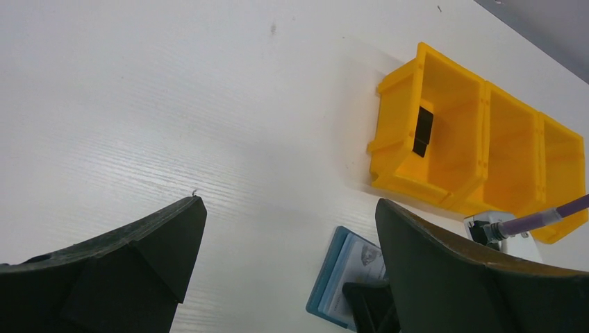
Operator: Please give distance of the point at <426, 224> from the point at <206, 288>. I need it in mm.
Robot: 247 millimetres
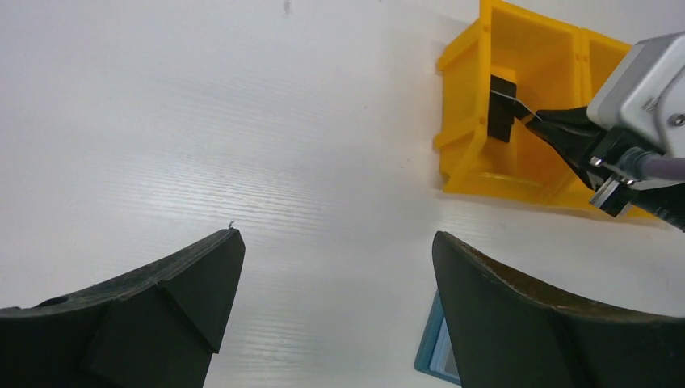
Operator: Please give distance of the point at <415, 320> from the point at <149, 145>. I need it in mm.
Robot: 288 millimetres
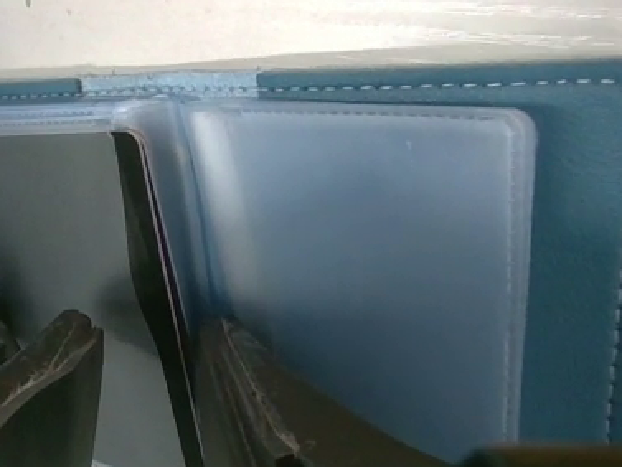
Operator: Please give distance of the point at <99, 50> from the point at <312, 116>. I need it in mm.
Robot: 50 millimetres
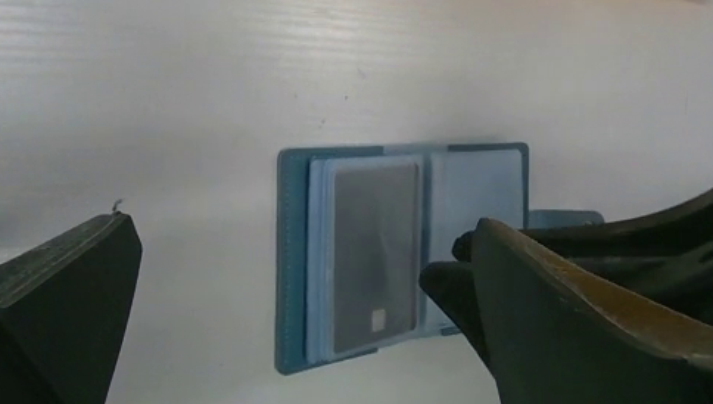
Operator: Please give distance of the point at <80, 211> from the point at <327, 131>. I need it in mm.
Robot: 114 millimetres
